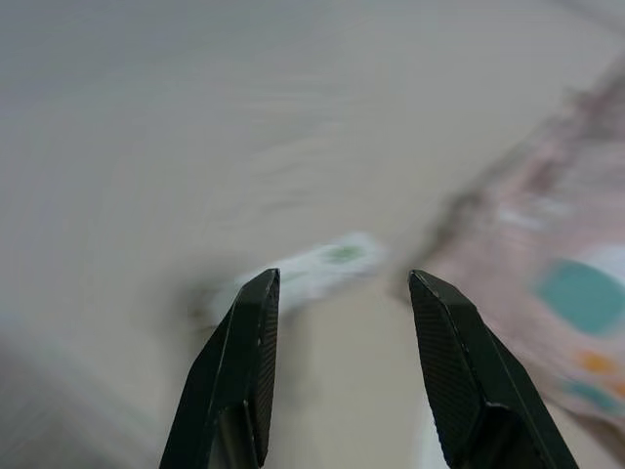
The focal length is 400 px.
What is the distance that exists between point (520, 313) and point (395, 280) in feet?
0.353

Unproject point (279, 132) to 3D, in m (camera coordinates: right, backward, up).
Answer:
(-0.038, -0.444, 0.111)

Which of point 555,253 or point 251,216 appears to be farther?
point 251,216

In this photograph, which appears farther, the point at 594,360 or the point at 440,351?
the point at 594,360

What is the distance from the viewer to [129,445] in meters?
0.289

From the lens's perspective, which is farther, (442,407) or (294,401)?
(294,401)

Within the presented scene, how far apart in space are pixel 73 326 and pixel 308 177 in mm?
247

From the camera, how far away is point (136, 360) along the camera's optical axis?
1.010 ft

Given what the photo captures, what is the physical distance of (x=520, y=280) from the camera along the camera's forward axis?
278mm

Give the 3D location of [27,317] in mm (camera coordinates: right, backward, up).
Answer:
(-232, -321, -69)

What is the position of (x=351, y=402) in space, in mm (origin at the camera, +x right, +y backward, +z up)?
(28, -302, -130)

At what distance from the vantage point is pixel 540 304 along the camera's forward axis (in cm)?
26.8

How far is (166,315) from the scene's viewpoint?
325 millimetres

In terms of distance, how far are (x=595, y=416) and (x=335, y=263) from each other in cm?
20.8

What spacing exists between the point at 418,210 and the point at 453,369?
32.7 centimetres

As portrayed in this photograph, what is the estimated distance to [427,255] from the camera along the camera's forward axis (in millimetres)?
368

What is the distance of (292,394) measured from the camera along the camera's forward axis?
0.301m

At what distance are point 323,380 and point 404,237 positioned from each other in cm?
15.2

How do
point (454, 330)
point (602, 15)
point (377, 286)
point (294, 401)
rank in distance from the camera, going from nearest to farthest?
1. point (454, 330)
2. point (294, 401)
3. point (377, 286)
4. point (602, 15)

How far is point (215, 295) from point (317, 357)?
94 mm

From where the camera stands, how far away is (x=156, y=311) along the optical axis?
32.6cm

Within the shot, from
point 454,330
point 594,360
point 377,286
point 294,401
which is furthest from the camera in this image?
point 377,286

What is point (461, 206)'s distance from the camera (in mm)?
401
